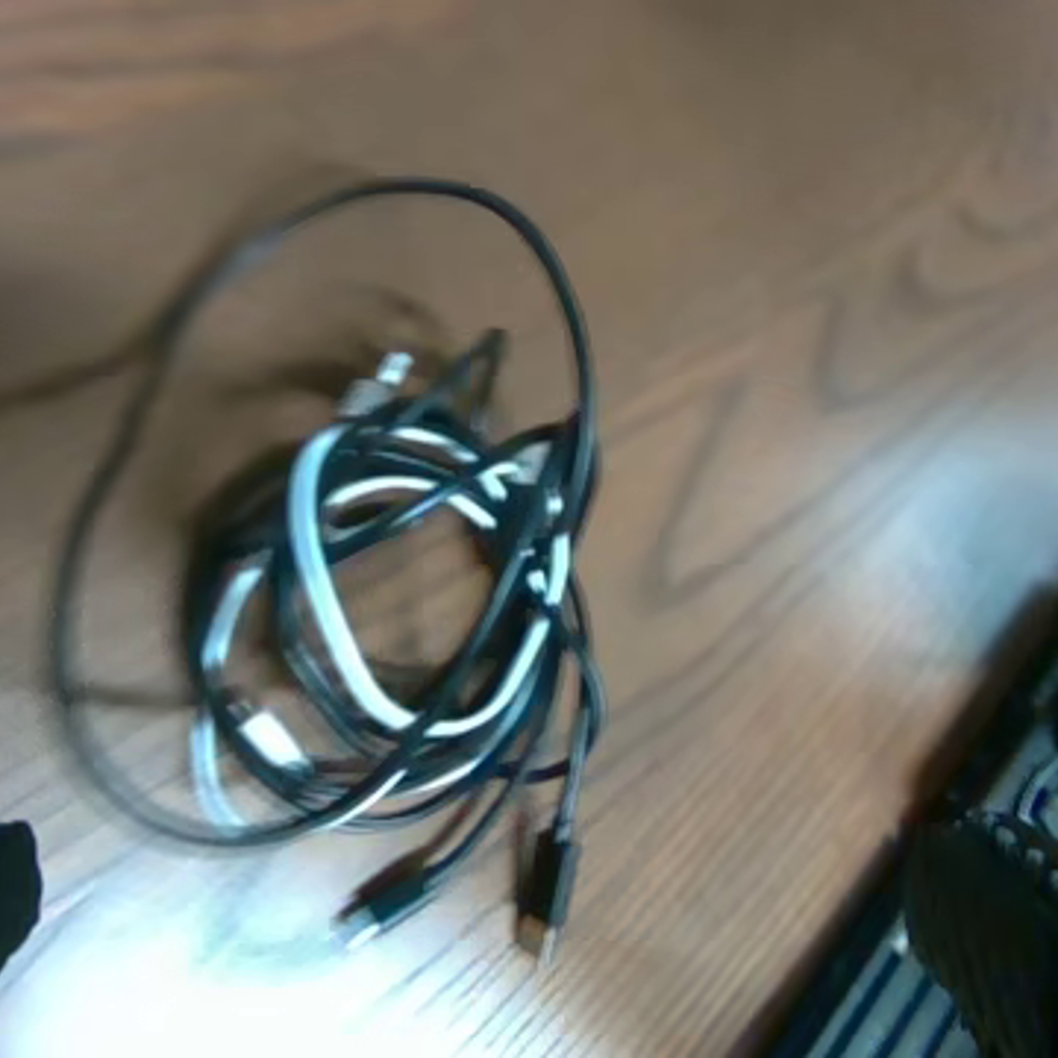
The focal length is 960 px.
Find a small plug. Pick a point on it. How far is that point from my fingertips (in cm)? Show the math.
Where the fingertips would meet: pixel (467, 868), depth: about 9.5 cm
Small plug: pixel (545, 894), depth: about 30.4 cm
Ahead = object depth - fingertip depth = 30.4 - 9.5 = 20.9 cm
Right of the fingertips: about 2.3 cm
Down from the fingertips: about 8.3 cm
Distance = sqrt(ahead^2 + right^2 + down^2) = sqrt(20.9^2 + 2.3^2 + 8.3^2) = 22.6 cm
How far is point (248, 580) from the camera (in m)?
0.281
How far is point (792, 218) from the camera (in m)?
0.438
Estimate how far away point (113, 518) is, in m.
0.268
